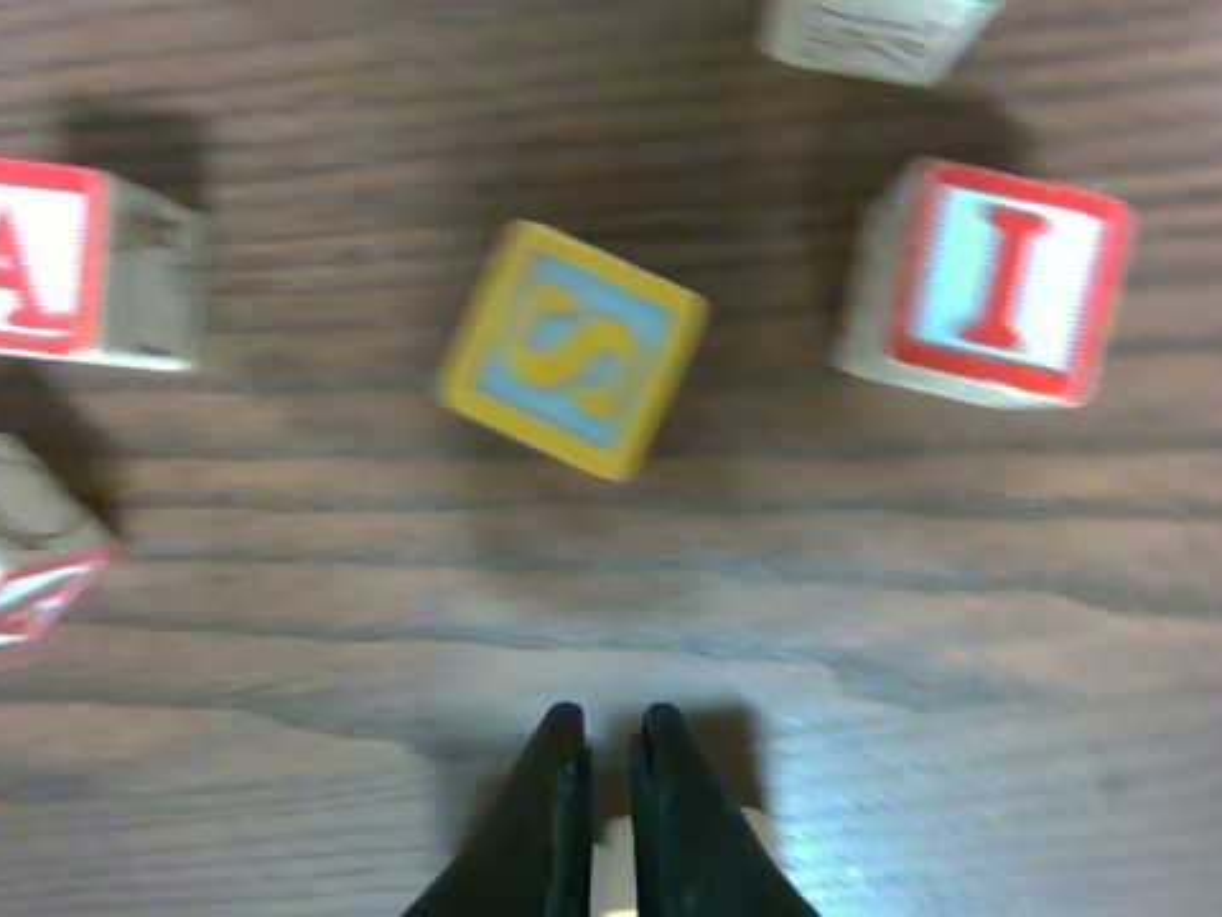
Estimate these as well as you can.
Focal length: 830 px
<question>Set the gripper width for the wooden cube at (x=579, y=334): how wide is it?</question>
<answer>around 3.2 cm</answer>
